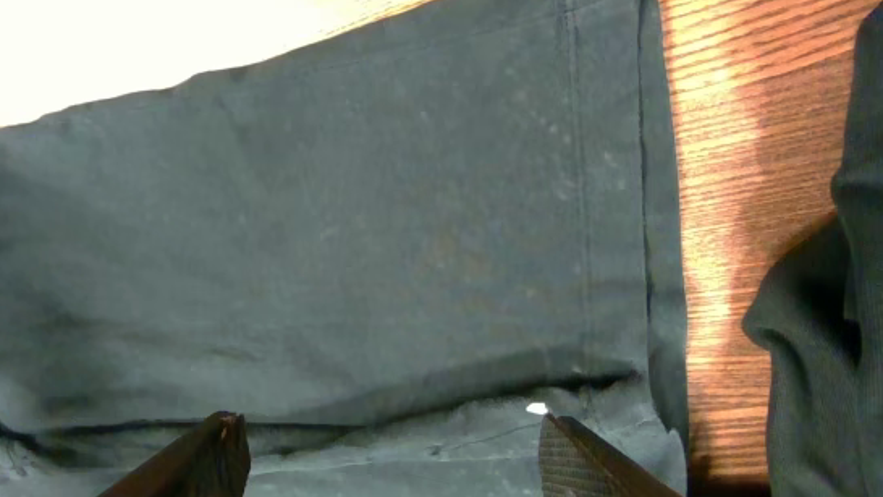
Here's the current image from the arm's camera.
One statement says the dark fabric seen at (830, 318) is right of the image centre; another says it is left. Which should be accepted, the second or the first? the first
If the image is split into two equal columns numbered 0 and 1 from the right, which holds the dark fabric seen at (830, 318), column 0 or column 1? column 0
